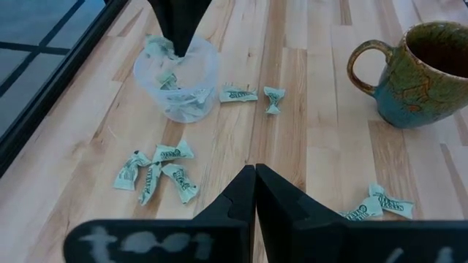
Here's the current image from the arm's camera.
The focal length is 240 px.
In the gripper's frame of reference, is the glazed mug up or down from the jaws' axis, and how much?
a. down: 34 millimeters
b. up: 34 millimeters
b

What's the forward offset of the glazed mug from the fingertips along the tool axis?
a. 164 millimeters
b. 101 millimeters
a

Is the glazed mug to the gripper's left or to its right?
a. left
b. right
b

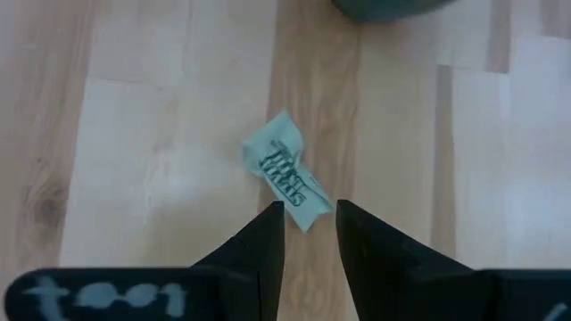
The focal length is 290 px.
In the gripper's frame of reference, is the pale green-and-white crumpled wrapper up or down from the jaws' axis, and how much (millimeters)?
up: 6 millimeters

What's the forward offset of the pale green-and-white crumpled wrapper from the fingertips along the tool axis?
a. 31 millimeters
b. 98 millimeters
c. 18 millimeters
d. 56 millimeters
a

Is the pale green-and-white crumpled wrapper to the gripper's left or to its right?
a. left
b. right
a

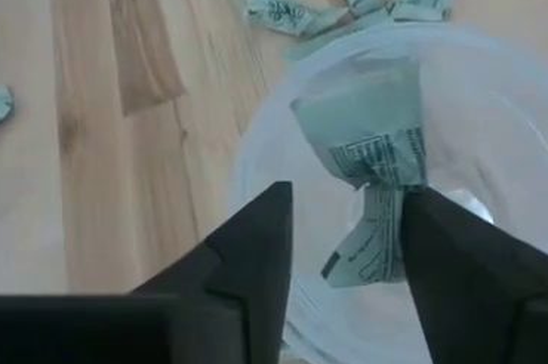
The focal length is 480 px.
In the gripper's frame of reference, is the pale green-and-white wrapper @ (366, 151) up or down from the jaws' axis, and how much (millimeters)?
up: 9 millimeters

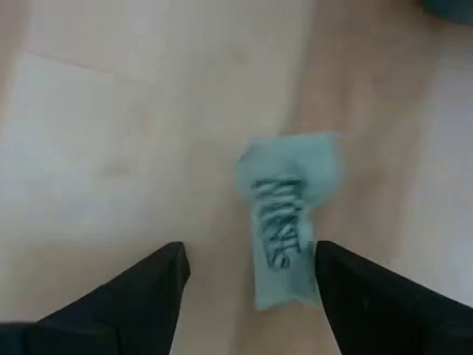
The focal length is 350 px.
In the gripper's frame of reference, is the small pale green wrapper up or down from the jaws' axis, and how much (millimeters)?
up: 14 millimeters

